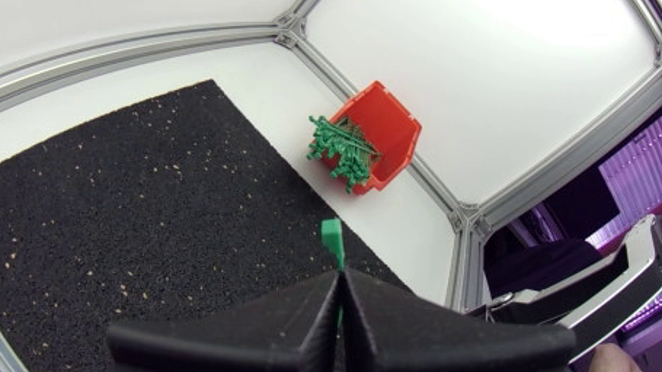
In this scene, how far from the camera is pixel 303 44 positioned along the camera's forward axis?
2.571 ft

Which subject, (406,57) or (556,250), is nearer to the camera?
(406,57)

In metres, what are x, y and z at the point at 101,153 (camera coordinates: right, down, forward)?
(-0.259, -0.037, 0.305)

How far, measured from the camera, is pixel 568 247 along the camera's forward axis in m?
0.867

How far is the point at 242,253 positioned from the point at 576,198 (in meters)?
1.974

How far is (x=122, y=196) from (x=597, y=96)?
0.930m

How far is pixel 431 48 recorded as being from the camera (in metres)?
0.707

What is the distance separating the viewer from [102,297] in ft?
0.763

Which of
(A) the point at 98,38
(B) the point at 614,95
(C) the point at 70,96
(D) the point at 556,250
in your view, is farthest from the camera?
(D) the point at 556,250

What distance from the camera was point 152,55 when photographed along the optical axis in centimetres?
44.1

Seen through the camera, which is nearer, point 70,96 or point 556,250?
point 70,96

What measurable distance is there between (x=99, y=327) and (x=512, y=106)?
2.787ft

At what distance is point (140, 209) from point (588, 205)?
213.0cm

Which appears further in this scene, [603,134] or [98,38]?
[603,134]

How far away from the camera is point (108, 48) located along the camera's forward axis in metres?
0.356

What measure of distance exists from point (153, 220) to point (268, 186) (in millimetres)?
179

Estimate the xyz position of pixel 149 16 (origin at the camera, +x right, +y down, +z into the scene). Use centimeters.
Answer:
(-29.0, -26.9, 41.6)

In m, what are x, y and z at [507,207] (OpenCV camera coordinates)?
(0.449, 0.053, 0.758)

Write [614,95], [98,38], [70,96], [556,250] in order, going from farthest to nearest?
[556,250], [614,95], [98,38], [70,96]

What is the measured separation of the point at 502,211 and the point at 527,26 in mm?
465

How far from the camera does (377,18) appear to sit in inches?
28.40

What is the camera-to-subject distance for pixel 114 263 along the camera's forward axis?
0.847ft

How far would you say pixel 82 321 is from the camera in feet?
0.676
